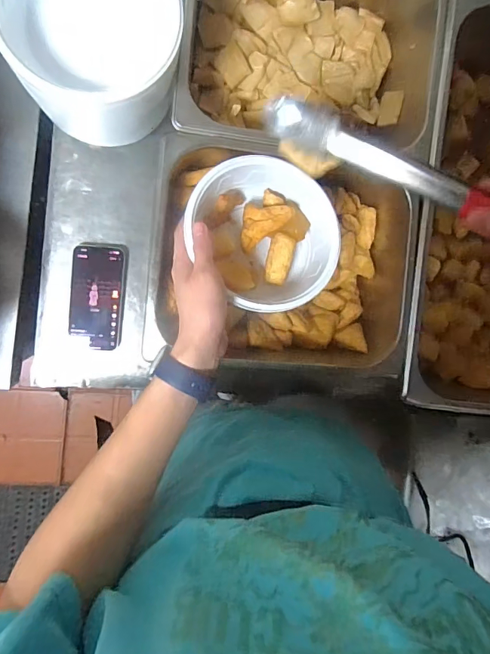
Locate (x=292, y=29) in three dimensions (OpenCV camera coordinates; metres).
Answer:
(0.067, -0.424, 0.561)

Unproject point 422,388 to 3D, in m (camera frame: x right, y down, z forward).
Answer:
(0.223, 0.073, 0.565)

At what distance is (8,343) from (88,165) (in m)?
0.273

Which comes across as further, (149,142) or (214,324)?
(149,142)

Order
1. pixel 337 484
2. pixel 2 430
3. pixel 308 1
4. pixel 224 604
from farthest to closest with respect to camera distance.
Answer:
pixel 2 430, pixel 308 1, pixel 337 484, pixel 224 604

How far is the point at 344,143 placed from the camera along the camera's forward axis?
362 mm

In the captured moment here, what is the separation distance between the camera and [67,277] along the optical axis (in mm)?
589

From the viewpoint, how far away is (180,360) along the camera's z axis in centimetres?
39.4

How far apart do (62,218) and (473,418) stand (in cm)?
68.8

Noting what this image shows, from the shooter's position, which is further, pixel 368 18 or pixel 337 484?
pixel 368 18

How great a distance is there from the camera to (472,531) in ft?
2.137

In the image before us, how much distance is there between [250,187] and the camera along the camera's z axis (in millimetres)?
506

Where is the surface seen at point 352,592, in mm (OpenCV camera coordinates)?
(61, 149, 272)

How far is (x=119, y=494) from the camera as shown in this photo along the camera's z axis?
14.83 inches

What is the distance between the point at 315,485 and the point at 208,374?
5.76 inches

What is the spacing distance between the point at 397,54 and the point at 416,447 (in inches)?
22.61

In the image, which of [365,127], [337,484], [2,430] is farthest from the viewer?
[2,430]

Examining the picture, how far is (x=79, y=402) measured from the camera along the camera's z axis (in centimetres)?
144.2

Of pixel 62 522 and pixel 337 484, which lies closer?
pixel 62 522

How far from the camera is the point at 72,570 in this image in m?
0.361

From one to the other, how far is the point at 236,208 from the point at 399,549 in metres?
0.359

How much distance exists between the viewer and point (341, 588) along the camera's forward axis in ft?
0.903

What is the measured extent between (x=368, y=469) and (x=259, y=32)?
578 mm
